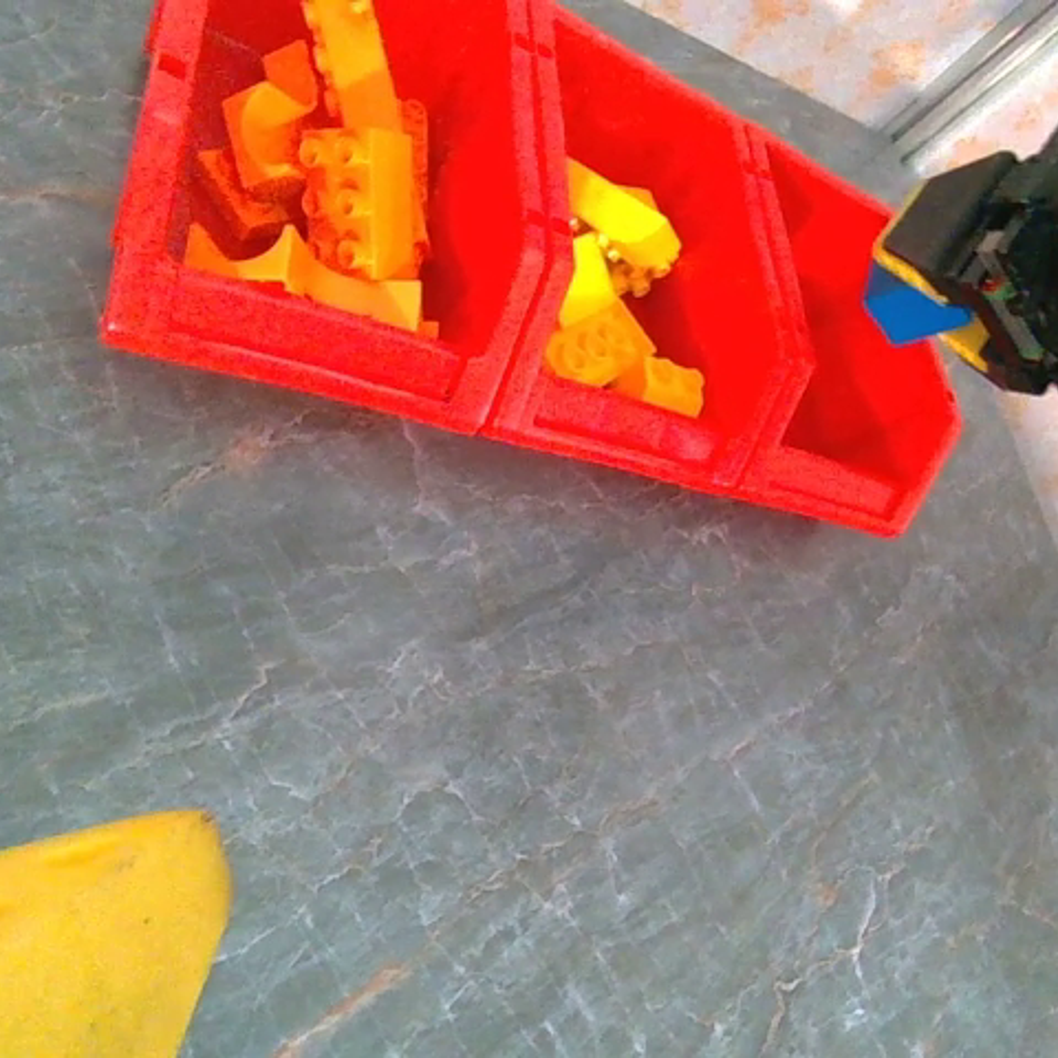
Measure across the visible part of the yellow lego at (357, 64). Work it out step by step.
True size ≈ 2.4 cm
Edges: (322, 74), (386, 57)
Size in pixels = √((386 − 322)² + (74 − 57)²) = 66 px
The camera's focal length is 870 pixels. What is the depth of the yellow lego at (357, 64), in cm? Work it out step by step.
Depth = focal length × true size ÷ size in pixels = 870 × 2.4 ÷ 66 = 31.6 cm
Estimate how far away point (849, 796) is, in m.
0.396
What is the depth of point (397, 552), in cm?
30.4
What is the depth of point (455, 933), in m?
0.266
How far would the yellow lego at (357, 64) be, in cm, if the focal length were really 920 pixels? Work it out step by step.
Depth = focal length × true size ÷ size in pixels = 920 × 2.4 ÷ 66 = 33.5 cm
